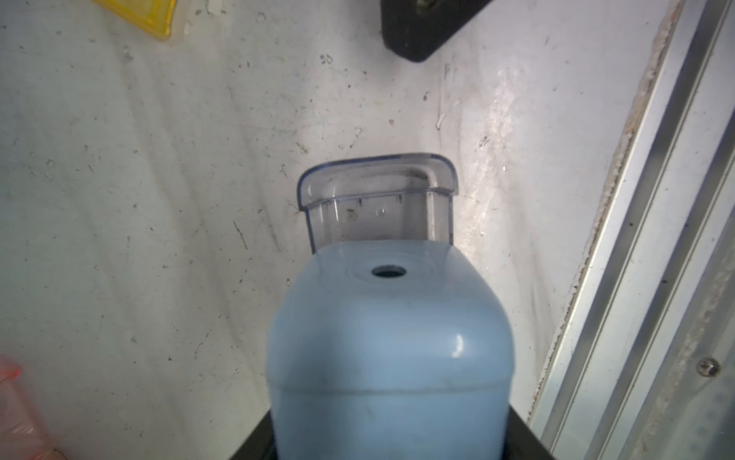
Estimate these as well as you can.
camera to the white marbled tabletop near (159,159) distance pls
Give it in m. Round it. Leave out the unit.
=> 0.11
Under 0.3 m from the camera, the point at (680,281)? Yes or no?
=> Yes
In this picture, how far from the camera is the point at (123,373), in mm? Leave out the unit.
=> 135
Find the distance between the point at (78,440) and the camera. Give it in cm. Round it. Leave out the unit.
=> 14
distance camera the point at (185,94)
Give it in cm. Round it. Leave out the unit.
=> 11
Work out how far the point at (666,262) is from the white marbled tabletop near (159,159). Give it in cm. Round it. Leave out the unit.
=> 24
